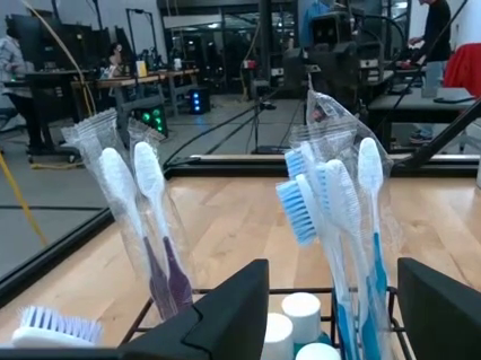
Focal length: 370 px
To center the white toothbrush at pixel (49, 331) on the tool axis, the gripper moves 10.0 cm to the left and 3.2 cm down.
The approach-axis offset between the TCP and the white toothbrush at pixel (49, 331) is 1.1 cm.
